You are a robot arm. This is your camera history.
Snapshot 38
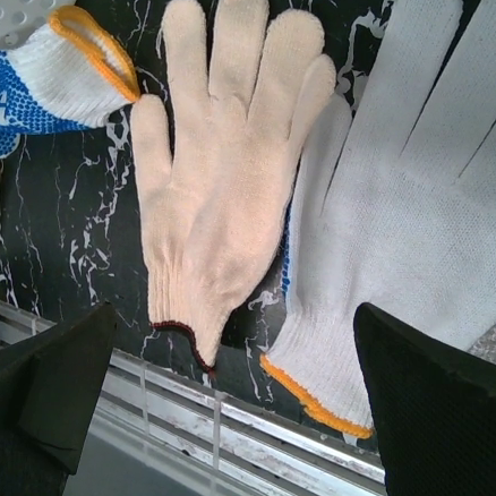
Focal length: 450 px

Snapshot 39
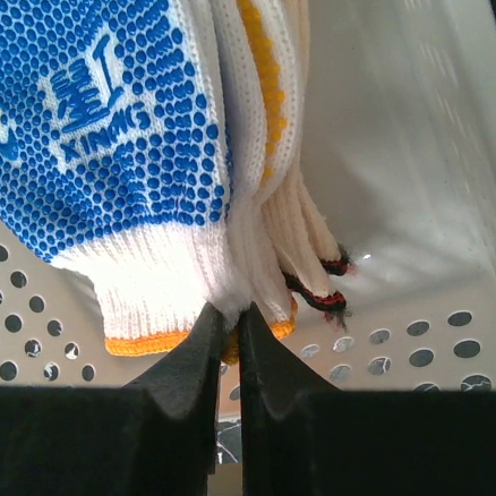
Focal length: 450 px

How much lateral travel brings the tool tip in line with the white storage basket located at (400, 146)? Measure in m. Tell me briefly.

About 0.057 metres right.

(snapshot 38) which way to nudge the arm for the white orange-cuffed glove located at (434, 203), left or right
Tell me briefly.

Right, that's it.

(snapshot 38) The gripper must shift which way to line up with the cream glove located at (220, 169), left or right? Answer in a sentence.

For the cream glove located at (220, 169), it's left.

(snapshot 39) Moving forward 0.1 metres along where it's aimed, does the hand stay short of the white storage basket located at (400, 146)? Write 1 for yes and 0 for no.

0

